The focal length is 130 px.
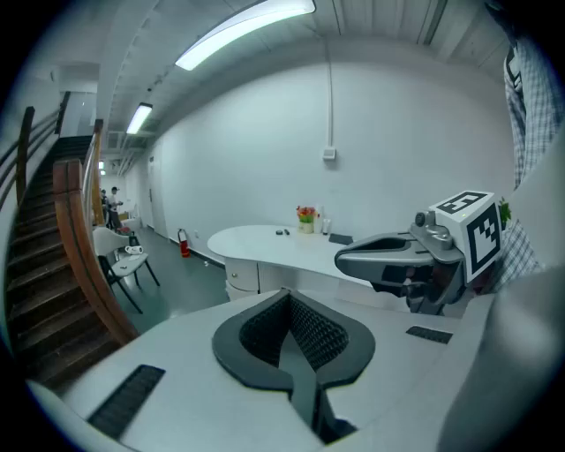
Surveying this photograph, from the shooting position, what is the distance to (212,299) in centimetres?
115.9

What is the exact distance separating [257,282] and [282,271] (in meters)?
0.185

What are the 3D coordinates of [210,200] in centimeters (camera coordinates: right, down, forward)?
(-87.6, -29.7, 144.1)

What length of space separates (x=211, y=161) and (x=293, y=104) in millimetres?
1042

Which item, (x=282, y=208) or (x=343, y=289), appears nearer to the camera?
(x=343, y=289)

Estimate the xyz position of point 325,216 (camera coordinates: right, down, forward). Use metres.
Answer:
(0.297, -0.068, 0.956)

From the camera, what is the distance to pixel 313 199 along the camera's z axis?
3.169 ft

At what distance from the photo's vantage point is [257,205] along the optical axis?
1.183 m

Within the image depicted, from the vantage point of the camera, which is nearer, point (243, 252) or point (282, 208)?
point (243, 252)

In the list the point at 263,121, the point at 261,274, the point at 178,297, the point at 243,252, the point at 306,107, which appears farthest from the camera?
the point at 178,297

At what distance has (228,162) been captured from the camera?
3.989 ft

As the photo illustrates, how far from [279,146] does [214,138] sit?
33.08 inches

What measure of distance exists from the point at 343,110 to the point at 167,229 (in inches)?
130.53

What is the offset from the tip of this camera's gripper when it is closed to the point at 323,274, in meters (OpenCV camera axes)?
(0.149, 0.142, 0.402)

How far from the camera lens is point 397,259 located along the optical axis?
0.107m

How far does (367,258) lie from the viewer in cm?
12.4

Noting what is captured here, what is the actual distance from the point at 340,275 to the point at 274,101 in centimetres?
135.1

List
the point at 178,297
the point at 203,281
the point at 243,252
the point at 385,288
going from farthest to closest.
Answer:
the point at 203,281
the point at 178,297
the point at 243,252
the point at 385,288

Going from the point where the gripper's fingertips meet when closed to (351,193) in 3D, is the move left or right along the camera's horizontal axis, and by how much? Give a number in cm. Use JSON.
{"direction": "right", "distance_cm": 44.9}

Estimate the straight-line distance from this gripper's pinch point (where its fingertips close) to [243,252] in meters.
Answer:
0.598

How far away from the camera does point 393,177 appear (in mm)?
700

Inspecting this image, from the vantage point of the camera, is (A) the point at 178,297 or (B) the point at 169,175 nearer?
(A) the point at 178,297

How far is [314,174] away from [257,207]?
579 millimetres

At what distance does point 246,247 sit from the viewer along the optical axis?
0.709 m

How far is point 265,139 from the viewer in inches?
39.58

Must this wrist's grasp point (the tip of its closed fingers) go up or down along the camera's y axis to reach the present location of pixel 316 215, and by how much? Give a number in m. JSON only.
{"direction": "up", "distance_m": 0.124}

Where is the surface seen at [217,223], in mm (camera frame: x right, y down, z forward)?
(-792, -25, 1473)
